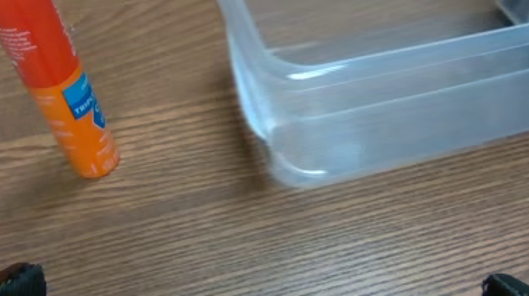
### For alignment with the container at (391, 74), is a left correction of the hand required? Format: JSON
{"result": false}

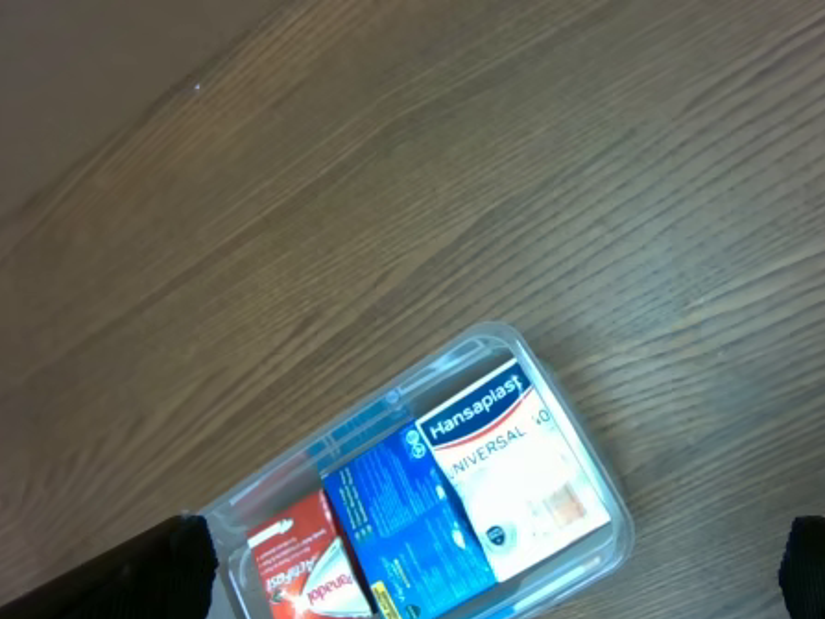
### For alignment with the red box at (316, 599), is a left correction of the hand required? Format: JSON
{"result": true}

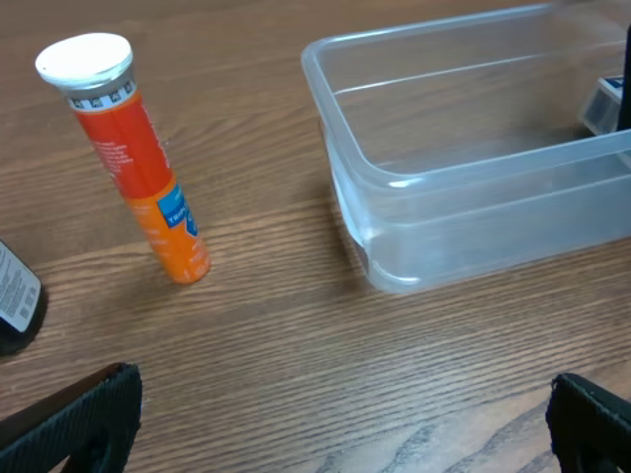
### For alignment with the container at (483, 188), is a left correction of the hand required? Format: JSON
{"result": false}

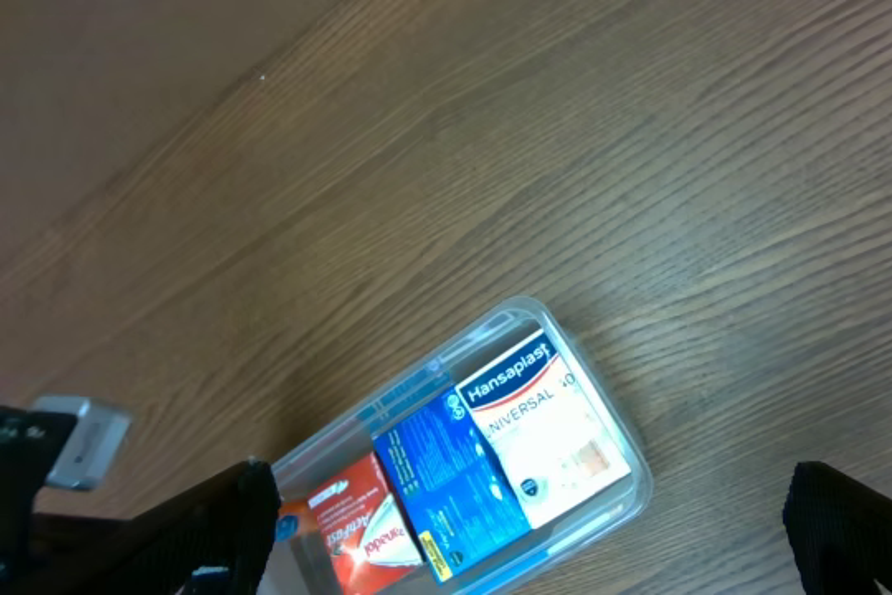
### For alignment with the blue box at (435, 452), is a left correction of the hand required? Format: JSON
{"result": true}

